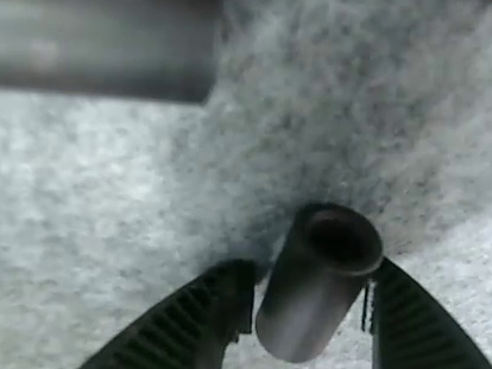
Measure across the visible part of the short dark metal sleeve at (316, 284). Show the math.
Physical size ~ 1.7 cm
Endpoints: (273, 266), (353, 301)
Apparent size = sqrt((353 - 273)**2 + (301 - 266)**2) = 87 px
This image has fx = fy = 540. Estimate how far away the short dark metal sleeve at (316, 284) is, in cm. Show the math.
Distance = focal length * physical size / apparent size = 540 * 1.7 / 87 = 10.6 cm
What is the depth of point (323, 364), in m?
0.160
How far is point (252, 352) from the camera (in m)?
0.145
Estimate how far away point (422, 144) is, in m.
0.098
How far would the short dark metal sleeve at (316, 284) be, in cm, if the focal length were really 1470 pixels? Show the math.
Distance = focal length * physical size / apparent size = 1470 * 1.7 / 87 = 28.7 cm
